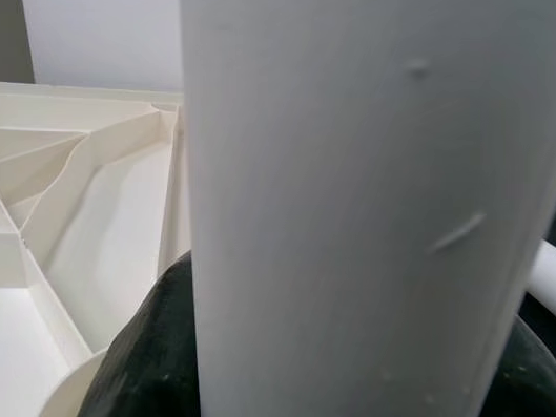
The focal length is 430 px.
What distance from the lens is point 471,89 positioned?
0.047 meters

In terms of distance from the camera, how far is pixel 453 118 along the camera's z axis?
48 millimetres

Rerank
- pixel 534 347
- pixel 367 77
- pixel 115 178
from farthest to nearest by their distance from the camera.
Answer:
1. pixel 115 178
2. pixel 534 347
3. pixel 367 77

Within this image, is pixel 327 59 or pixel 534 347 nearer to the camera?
pixel 327 59

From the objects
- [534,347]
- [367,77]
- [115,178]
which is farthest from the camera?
[115,178]

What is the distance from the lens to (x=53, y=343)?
0.645 ft

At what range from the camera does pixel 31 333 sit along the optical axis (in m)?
0.200

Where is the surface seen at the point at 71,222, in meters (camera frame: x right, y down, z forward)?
(-0.145, 0.010, 0.295)

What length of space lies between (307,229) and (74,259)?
0.798 feet

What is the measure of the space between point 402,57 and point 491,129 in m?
0.013

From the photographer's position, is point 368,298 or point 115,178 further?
point 115,178

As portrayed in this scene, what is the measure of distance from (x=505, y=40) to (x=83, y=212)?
31.3cm

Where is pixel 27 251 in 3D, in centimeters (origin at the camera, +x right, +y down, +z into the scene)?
(-13.3, 2.3, 22.3)

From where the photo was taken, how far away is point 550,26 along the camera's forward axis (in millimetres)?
46

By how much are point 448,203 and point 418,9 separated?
0.072ft

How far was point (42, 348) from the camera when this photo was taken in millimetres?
194

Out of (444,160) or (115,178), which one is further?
(115,178)

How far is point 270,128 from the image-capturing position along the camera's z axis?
0.052 meters

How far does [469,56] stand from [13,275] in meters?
0.247

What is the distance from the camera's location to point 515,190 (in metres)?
0.052

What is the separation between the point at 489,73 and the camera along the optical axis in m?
0.047

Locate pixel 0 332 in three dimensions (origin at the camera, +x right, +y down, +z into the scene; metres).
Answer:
(-0.132, 0.059, 0.197)

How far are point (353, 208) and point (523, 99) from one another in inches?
0.88
